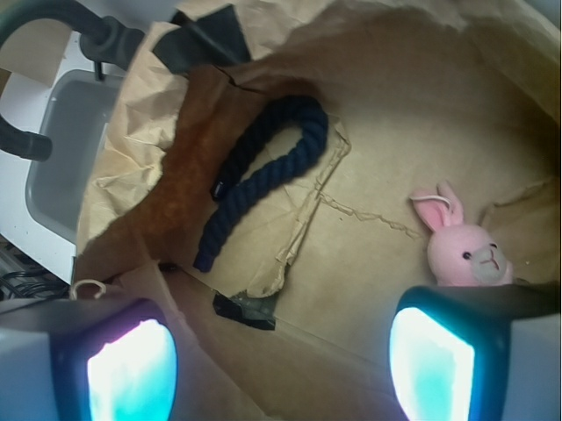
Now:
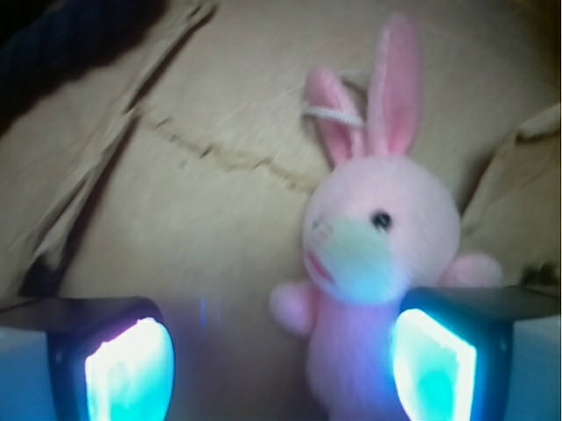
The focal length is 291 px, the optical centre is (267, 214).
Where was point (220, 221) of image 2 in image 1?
[359, 243]
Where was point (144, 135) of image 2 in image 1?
[323, 206]
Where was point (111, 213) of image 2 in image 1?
[310, 241]
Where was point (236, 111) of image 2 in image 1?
[364, 194]
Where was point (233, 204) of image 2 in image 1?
[365, 236]
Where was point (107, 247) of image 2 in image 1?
[309, 255]
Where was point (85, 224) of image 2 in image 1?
[298, 246]
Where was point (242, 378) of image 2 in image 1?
[372, 312]
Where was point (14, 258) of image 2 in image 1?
[272, 261]
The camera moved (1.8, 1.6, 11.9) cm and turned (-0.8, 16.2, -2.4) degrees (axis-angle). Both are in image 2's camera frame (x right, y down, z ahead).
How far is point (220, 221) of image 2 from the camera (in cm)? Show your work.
Same point in image 1: (359, 243)
Lens distortion: small
Without the rotation = (359, 243) rotated by (0.8, -16.2, 2.4) degrees = (273, 240)
Shift in x = 273 - 220 = 53 px
Pixels from centre = 273 - 267 = 6 px
Depth = (focal length · move right - pixels from centre · move ahead) / shift = (291 · 1.8 - 6 · 11.9) / 53 = (523.8 - 71.4) / 53 = 452.4 / 53 = 8.5 cm
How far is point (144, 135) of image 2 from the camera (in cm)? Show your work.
Same point in image 1: (323, 206)
Lens distortion: small
Without the rotation = (323, 206) rotated by (0.8, -16.2, 2.4) degrees = (240, 203)
Shift in x = 240 - 144 = 96 px
Pixels from centre = 240 - 267 = -27 px
Depth = (focal length · move right - pixels from centre · move ahead) / shift = (291 · 1.8 - (-27) · 11.9) / 96 = (523.8 - (-321.3)) / 96 = 845.1 / 96 = 8.8 cm
